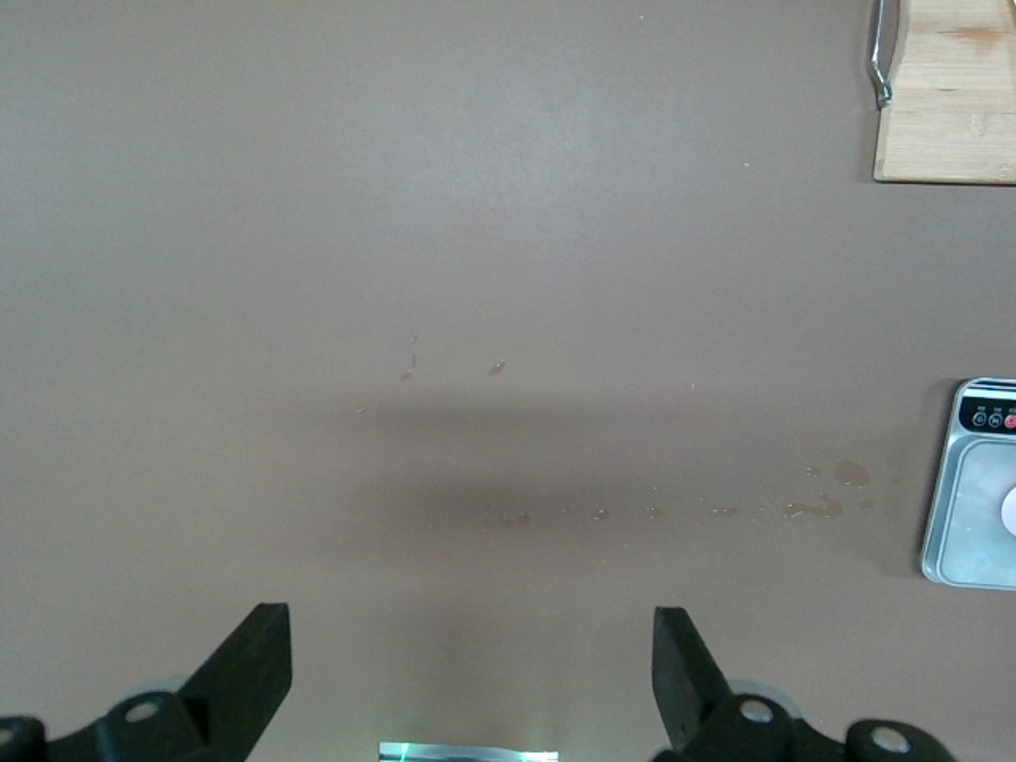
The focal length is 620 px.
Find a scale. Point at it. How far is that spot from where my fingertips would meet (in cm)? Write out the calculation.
Where the fingertips would meet: pixel (474, 620), depth ≈ 16.4 cm
Scale: pixel (969, 551), depth ≈ 57.2 cm
Ahead = object depth - fingertip depth = 57.2 - 16.4 = 40.8 cm
Right of the fingertips ≈ 43.8 cm
Down from the fingertips ≈ 9.1 cm
Total distance = √(ahead² + right² + down²) = √(40.8² + 43.8² + 9.1²) = 60.5 cm
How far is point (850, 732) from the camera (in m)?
0.10
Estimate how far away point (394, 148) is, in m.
0.54
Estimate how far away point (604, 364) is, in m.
0.58
